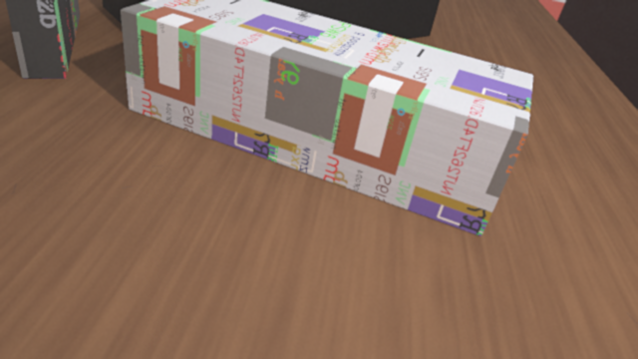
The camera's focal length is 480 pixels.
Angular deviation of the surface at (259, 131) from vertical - 0°
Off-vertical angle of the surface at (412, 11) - 0°
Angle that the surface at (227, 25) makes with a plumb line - 90°
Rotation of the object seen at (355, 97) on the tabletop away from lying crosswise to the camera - 22°
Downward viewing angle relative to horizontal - 35°
